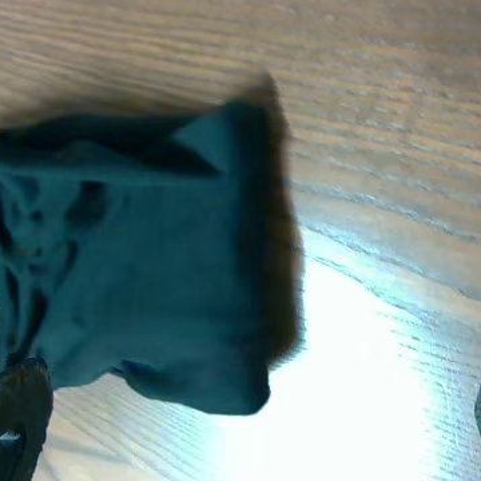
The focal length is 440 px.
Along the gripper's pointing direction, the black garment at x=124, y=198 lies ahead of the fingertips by 162 millimeters.
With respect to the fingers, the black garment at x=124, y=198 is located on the left.
